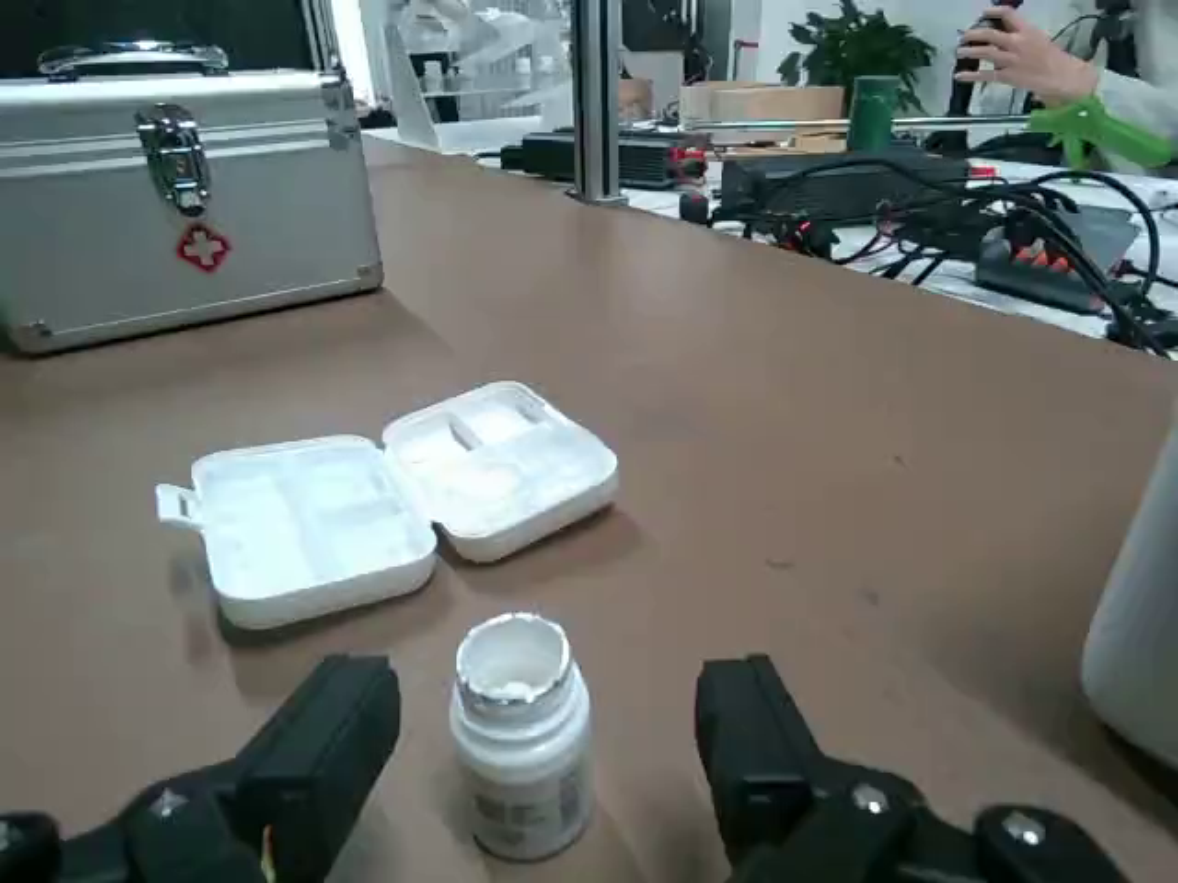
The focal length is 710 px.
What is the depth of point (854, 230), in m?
0.74
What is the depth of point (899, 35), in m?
3.31
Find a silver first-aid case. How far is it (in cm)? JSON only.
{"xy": [173, 201], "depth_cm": 46.3}
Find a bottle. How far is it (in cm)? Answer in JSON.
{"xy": [521, 698], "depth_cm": 15.0}
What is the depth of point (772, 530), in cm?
28.7
